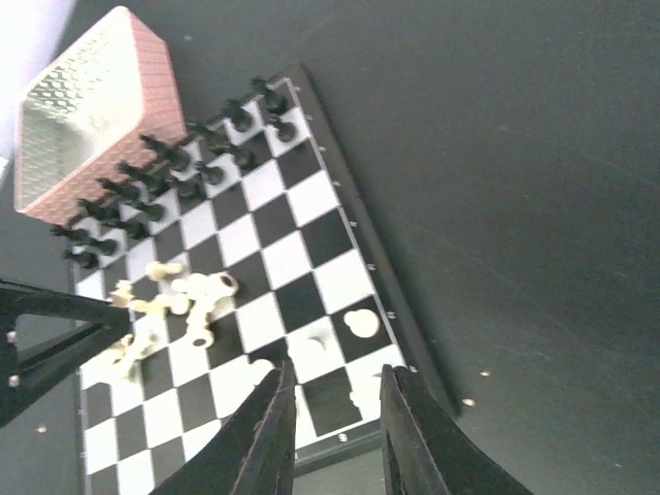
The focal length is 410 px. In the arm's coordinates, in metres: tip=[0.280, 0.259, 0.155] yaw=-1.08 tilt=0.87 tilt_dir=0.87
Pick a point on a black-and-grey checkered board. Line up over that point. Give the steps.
Black-and-grey checkered board: pixel (275, 226)
Where the gripper would land: (444, 389)
Offset right in the image ~ -0.103 m
Offset up in the image ~ 0.107 m
Image right, in the arm's axes = (cos(yaw), sin(yaw)) = (cos(-1.08), sin(-1.08)) = (0.471, -0.882)
Image up, in the arm's axes = (-sin(yaw), cos(yaw)) = (0.882, 0.471)
Move = offset right * image right + offset up * image up = -0.103 * (0.471, -0.882) + 0.107 * (0.882, 0.471) = (0.046, 0.141) m
New position = tip + move = (0.280, 0.259) + (0.046, 0.141) = (0.326, 0.400) m
Distance to move = sqrt(0.046**2 + 0.141**2) = 0.148 m
Already lined up (within 0.02 m)? 0.148 >= 0.02, so no
